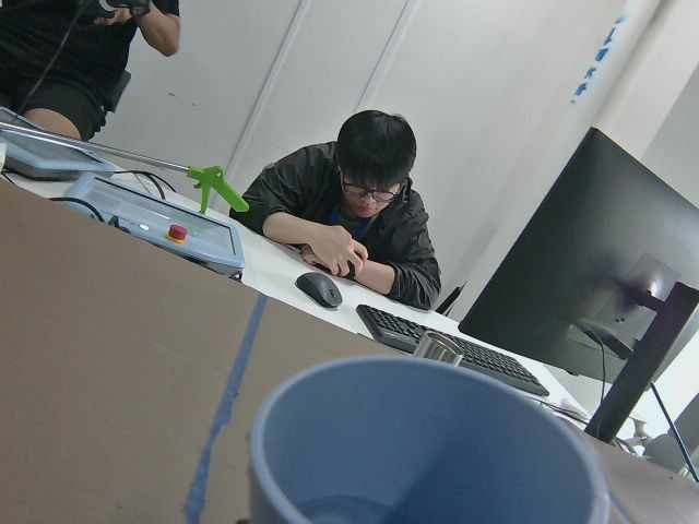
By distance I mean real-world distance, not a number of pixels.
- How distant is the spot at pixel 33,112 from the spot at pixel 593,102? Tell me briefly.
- Roughly 2.04 m.
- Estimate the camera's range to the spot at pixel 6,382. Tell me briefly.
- 0.27 m, roughly.
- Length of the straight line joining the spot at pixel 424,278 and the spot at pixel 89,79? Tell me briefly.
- Straight line: 1.11 m.
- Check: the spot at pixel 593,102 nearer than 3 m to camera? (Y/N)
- Y.
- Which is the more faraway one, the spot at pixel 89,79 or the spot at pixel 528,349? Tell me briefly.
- The spot at pixel 89,79.
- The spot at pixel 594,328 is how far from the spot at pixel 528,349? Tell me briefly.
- About 0.12 m, straight-line.
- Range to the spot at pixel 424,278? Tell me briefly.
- Looks like 1.29 m.
